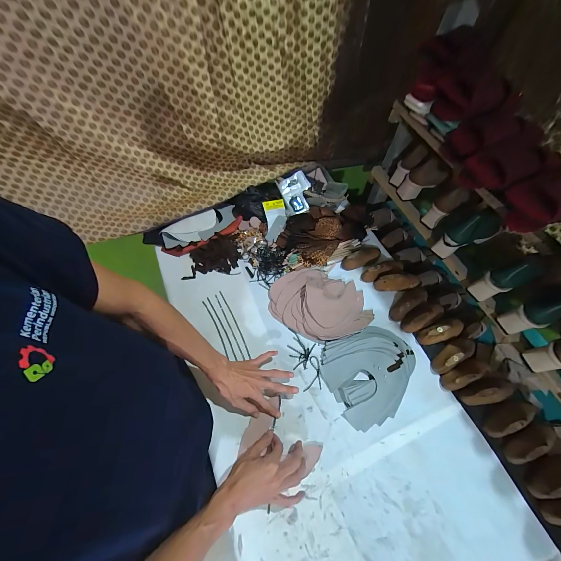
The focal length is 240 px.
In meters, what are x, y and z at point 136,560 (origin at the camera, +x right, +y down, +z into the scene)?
(-0.185, 0.361, 0.314)

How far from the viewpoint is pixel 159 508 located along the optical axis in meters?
0.298

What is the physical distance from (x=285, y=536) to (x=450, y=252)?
737 millimetres

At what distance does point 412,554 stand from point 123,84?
116.9 centimetres

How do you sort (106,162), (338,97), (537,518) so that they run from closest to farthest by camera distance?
1. (537,518)
2. (106,162)
3. (338,97)

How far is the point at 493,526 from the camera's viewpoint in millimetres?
483

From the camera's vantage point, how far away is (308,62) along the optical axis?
2.175ft

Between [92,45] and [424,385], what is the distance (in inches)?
41.64

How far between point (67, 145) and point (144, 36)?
32.3 cm

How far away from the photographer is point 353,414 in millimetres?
568

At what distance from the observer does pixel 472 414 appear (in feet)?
1.954

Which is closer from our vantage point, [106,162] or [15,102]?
[15,102]

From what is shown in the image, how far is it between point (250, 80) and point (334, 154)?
454mm

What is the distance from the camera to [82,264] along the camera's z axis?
281 mm

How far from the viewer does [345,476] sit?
0.517 metres

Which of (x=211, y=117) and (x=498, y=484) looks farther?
(x=211, y=117)

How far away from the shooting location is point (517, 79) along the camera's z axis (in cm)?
63.9

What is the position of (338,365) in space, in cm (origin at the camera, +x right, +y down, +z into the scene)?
(14.5, 21.2, 60.8)

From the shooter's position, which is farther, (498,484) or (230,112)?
(230,112)

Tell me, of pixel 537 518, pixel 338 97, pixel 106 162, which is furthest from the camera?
pixel 338 97

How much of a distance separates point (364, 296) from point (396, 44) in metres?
0.668

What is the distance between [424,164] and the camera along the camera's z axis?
0.691 m

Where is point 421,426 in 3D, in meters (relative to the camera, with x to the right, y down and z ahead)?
(0.327, 0.338, 0.565)
